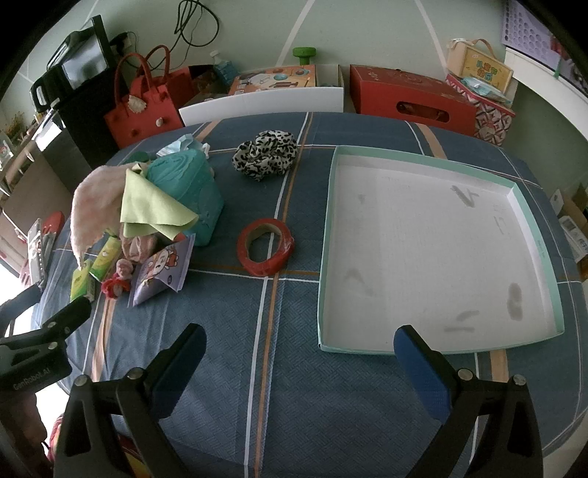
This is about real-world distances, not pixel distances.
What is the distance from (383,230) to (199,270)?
7.60 inches

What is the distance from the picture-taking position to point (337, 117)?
359mm

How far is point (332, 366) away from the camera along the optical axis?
16.2cm

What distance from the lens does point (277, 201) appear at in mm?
252

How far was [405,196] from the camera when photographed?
23.8 centimetres

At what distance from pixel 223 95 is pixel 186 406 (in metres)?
0.665

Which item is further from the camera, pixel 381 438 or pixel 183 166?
pixel 183 166

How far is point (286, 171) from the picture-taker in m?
0.279

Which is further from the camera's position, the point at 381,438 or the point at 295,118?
the point at 295,118

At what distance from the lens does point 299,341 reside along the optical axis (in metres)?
0.175

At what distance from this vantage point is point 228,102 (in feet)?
1.348

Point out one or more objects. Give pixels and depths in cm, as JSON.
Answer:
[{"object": "teal pack", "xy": [187, 184], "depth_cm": 17.8}, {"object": "red tape roll", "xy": [266, 246], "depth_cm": 22.3}, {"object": "leopard scrunchie", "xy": [265, 154], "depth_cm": 24.5}]

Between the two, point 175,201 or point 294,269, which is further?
point 294,269

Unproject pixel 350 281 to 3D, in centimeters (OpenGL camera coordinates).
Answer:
(4.6, -1.9, -19.5)

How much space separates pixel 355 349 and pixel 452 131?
47.0cm

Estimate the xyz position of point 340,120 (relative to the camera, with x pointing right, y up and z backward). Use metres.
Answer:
(0.079, 0.256, -0.353)

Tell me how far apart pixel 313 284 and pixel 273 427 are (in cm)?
12.7

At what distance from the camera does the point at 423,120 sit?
0.412 metres
